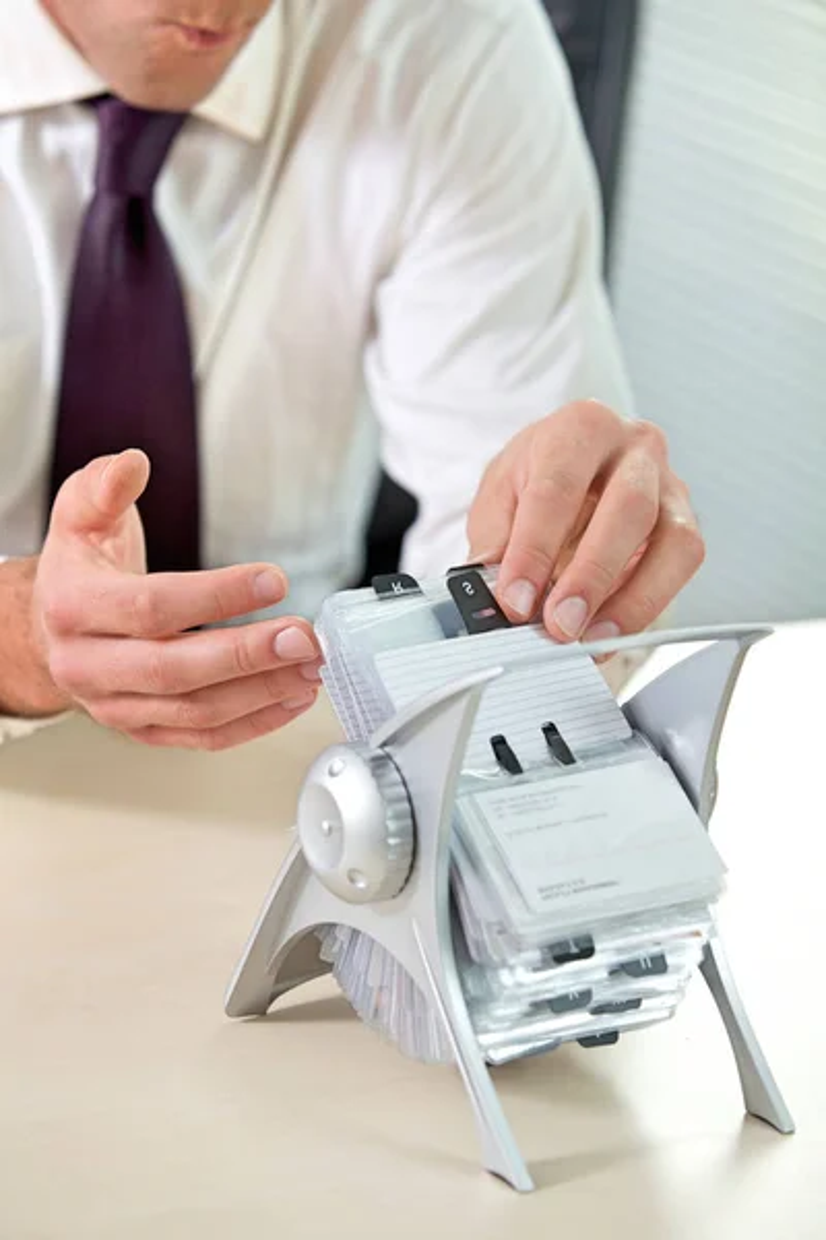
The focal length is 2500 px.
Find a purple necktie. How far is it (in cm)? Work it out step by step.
Position in the image: (133, 337)
Opposite edges: (116, 102), (149, 569)
Size in pixels = sqrt((149 - 116)^2 + (569 - 102)^2) = 468 px
True size: about 26.2 cm
Depth = focal length * true size / size in pixels = 2500 * 26.2 / 468 = 140.0 cm
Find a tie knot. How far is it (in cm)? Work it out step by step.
Position in the image: (133, 145)
Opposite edges: (122, 195), (141, 108)
Size in pixels = sqrt((141 - 122)^2 + (195 - 108)^2) = 89 px
True size: about 4.9 cm
Depth = focal length * true size / size in pixels = 2500 * 4.9 / 89 = 137.6 cm
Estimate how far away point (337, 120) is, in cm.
144.9
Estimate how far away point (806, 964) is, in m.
0.98
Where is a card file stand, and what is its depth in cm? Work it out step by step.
Position in the image: (424, 879)
Opposite edges: (234, 974), (771, 631)
Size in pixels = sqrt((771 - 234)^2 + (974 - 631)^2) = 637 px
True size: about 21.3 cm
Depth = focal length * true size / size in pixels = 2500 * 21.3 / 637 = 83.6 cm
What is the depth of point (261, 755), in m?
1.13
